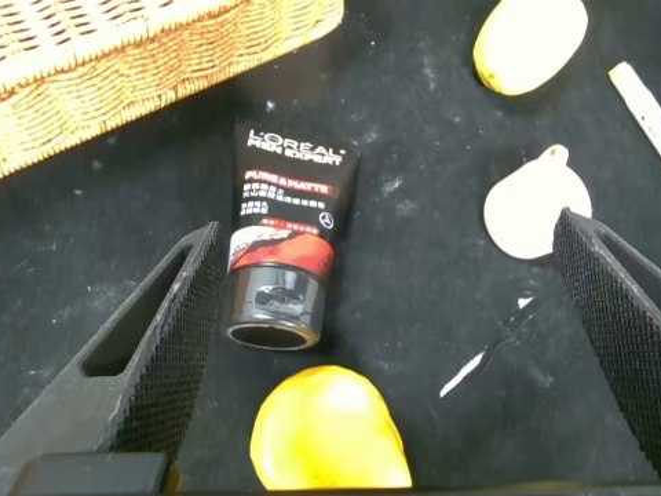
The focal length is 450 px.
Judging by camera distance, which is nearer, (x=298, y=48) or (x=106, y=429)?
(x=106, y=429)

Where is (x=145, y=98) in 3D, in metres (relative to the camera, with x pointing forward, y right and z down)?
(0.245, -0.100, -0.081)

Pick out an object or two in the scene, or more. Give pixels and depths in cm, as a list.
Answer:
- bumpy yellow fruit (329, 430): 18.1 cm

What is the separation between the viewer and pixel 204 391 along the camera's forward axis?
23.0cm

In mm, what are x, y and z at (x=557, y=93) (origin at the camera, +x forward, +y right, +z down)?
(327, 173, -118)

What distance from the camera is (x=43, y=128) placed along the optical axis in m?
0.22

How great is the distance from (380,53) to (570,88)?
0.15 metres

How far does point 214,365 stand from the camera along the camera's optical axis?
0.768 feet

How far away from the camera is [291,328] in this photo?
200mm

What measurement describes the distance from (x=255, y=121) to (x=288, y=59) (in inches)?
1.96

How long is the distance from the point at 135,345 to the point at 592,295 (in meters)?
0.10

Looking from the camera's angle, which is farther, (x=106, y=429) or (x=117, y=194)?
(x=117, y=194)

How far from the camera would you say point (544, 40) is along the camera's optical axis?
0.899ft

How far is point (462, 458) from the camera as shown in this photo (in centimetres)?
25.0

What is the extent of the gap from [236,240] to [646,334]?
6.93 inches

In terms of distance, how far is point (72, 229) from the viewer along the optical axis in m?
0.23

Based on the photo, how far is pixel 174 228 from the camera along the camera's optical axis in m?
0.24

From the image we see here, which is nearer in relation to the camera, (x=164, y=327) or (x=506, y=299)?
(x=164, y=327)
